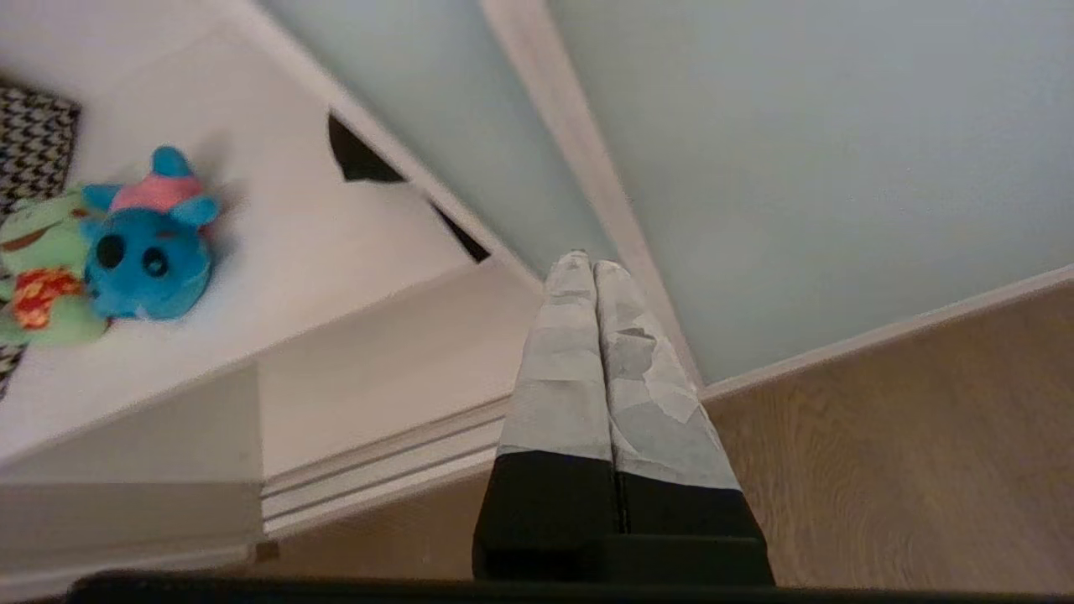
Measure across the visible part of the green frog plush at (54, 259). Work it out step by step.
Real span ≈ 16.2 cm
Edges: (54, 198), (54, 344)
Span in pixels = 344 - 198 = 146 px
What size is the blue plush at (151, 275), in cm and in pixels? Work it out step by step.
Real span ≈ 11.2 cm
Edges: (148, 209), (154, 319)
Span in pixels = √((154 - 148)² + (319 - 209)²) = 110 px
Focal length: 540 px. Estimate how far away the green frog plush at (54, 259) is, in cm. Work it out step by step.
Distance = focal length × real span / span in pixels = 540 × 16.2 / 146 = 59.9 cm
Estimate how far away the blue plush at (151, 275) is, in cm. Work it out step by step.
Distance = focal length × real span / span in pixels = 540 × 11.2 / 110 = 55.0 cm
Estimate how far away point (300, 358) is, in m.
1.090
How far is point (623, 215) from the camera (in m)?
0.288
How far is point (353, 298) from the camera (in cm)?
51.6
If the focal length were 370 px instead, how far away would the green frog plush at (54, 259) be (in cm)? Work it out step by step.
Distance = focal length × real span / span in pixels = 370 × 16.2 / 146 = 41.1 cm
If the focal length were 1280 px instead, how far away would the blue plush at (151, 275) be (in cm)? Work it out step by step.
Distance = focal length × real span / span in pixels = 1280 × 11.2 / 110 = 130.3 cm
